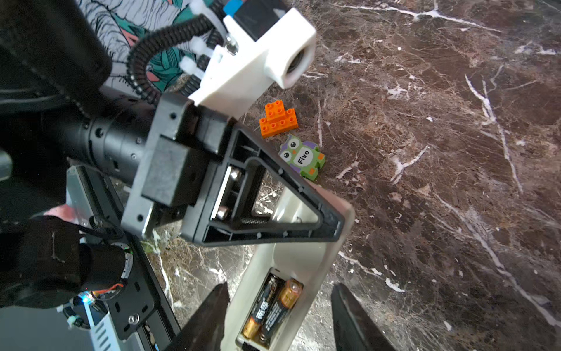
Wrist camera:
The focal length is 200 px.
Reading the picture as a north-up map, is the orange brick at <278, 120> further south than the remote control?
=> No.
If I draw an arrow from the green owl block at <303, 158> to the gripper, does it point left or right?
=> Left.
